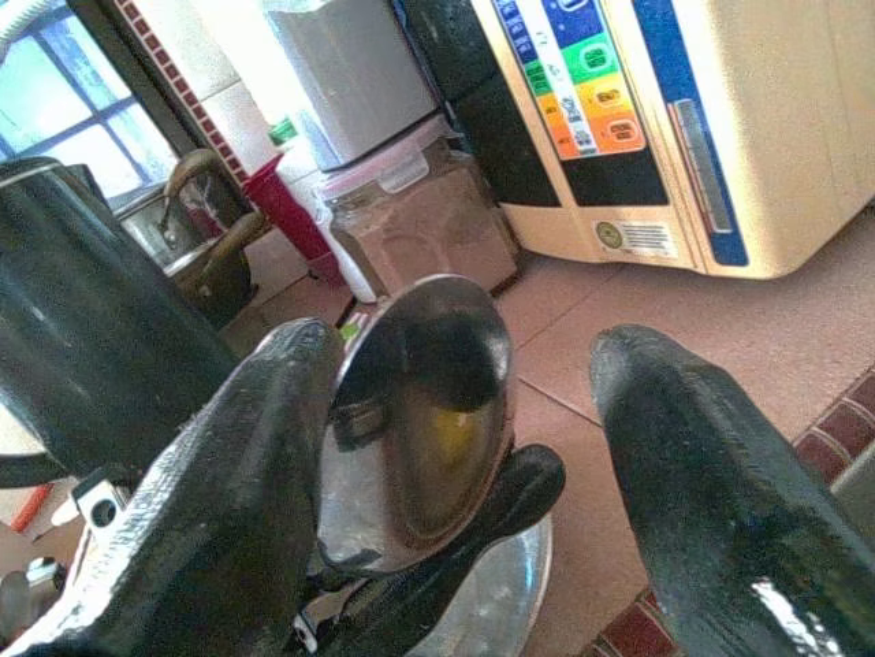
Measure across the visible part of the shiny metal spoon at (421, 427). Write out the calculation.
Physical span ~ 6.7 cm
Opposite edges: (394, 570), (450, 276)
Apparent span = sqrt((450 - 394)**2 + (570 - 276)**2) = 299 px
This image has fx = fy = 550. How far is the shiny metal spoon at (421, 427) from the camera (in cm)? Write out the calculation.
Depth = focal length * physical span / apparent span = 550 * 6.7 / 299 = 12.3 cm
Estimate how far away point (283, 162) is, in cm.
54.0
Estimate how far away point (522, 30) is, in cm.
29.9
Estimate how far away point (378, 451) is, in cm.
11.5
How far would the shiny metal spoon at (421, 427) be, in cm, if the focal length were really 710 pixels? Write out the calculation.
Depth = focal length * physical span / apparent span = 710 * 6.7 / 299 = 15.9 cm
